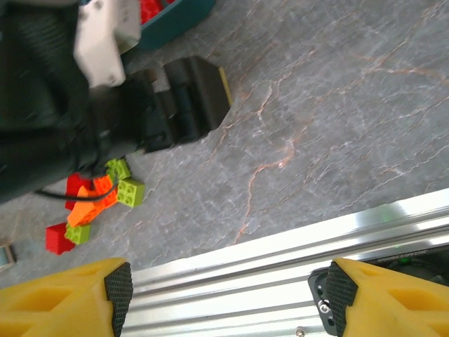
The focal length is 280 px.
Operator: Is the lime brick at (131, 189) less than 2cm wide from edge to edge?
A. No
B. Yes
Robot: A
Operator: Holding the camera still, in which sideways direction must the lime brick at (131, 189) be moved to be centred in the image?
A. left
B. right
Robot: B
